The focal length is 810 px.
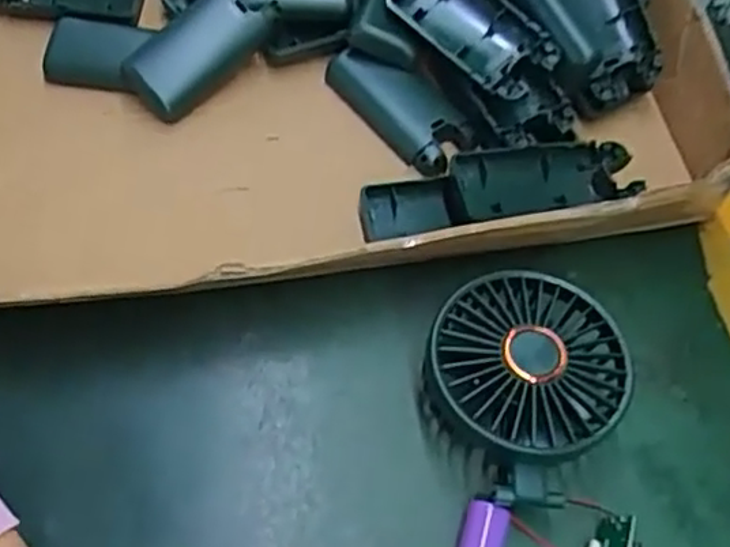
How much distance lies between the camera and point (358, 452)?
378 mm

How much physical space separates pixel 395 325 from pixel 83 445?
0.534 feet

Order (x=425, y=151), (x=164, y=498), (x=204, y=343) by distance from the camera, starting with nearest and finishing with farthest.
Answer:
(x=164, y=498), (x=204, y=343), (x=425, y=151)

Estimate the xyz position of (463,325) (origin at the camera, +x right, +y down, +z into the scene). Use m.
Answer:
(0.043, 0.024, 0.372)

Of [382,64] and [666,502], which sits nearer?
[666,502]

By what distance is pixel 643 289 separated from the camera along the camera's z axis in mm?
432

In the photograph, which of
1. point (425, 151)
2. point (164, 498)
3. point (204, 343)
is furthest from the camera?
point (425, 151)

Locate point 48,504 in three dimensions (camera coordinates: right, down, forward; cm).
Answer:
(-14.5, 10.5, 34.9)

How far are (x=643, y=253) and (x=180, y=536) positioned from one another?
0.276 m

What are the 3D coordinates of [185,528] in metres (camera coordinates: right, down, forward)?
(-0.081, 0.115, 0.352)

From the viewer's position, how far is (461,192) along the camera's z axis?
0.429 meters

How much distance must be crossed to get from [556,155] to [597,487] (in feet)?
0.559

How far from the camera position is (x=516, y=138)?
444mm

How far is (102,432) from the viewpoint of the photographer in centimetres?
36.9

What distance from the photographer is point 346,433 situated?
38.2 cm

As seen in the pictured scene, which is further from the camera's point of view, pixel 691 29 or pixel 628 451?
pixel 691 29

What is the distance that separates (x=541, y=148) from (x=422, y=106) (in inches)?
2.73

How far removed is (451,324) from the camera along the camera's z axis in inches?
14.60

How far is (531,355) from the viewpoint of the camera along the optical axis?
36.0cm

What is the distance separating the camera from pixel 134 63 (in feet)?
1.465

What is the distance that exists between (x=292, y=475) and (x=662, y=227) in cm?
23.8

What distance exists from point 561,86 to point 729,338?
15.6 centimetres

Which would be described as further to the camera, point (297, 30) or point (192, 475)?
point (297, 30)
